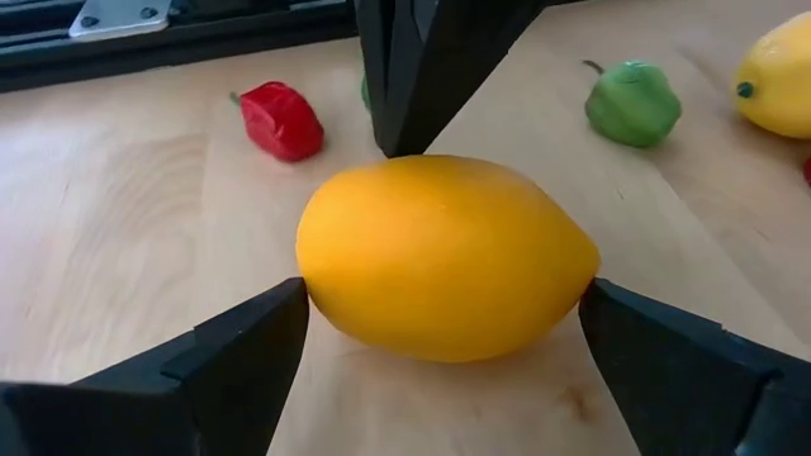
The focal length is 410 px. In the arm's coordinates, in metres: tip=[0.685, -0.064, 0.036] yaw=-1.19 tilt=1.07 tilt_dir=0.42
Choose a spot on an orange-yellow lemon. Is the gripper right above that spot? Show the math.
Orange-yellow lemon: pixel (446, 257)
Where the gripper would land: (447, 303)
Offset right in the picture ~ -0.001 m
Offset up in the picture ~ -0.007 m (measured in the arm's xy plane; from this camera angle, the point appears above the landing spot)
Picture right, in the arm's axes = (cos(yaw), sin(yaw)) = (cos(-1.19), sin(-1.19)) = (0.372, -0.928)
Picture up, in the arm's axes = (-sin(yaw), cos(yaw)) = (0.928, 0.372)
Move = offset right * picture right + offset up * picture up = -0.001 * (0.372, -0.928) + (-0.007) * (0.928, 0.372) = (-0.007, -0.002) m
Target = tip + move = (0.685, -0.064) + (-0.007, -0.002) = (0.678, -0.066) m
Length of the move = sqrt((-0.007)**2 + (-0.002)**2) = 0.007 m
Lined up (within 0.02 m)? 0.007 < 0.02, so yes
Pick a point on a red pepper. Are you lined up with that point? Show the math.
Red pepper: pixel (281, 120)
Where the gripper would land: (447, 303)
Offset right in the picture ~ -0.060 m
Offset up in the picture ~ 0.083 m
Picture right, in the arm's axes = (cos(yaw), sin(yaw)) = (cos(-1.19), sin(-1.19)) = (0.372, -0.928)
Picture up, in the arm's axes = (-sin(yaw), cos(yaw)) = (0.928, 0.372)
Move = offset right * picture right + offset up * picture up = -0.060 * (0.372, -0.928) + 0.083 * (0.928, 0.372) = (0.055, 0.087) m
Target = tip + move = (0.685, -0.064) + (0.055, 0.087) = (0.740, 0.023) m
Length of the move = sqrt(0.055**2 + 0.087**2) = 0.103 m
Lined up (within 0.02 m)? 0.103 >= 0.02, so no
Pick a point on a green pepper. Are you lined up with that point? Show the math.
Green pepper: pixel (632, 101)
Where the gripper would land: (447, 303)
Offset right in the picture ~ 0.077 m
Offset up in the picture ~ 0.084 m
Picture right, in the arm's axes = (cos(yaw), sin(yaw)) = (cos(-1.19), sin(-1.19)) = (0.372, -0.928)
Picture up, in the arm's axes = (-sin(yaw), cos(yaw)) = (0.928, 0.372)
Move = offset right * picture right + offset up * picture up = 0.077 * (0.372, -0.928) + 0.084 * (0.928, 0.372) = (0.107, -0.040) m
Target = tip + move = (0.685, -0.064) + (0.107, -0.040) = (0.792, -0.104) m
Length of the move = sqrt(0.107**2 + (-0.040)**2) = 0.114 m
Lined up (within 0.02 m)? 0.114 >= 0.02, so no
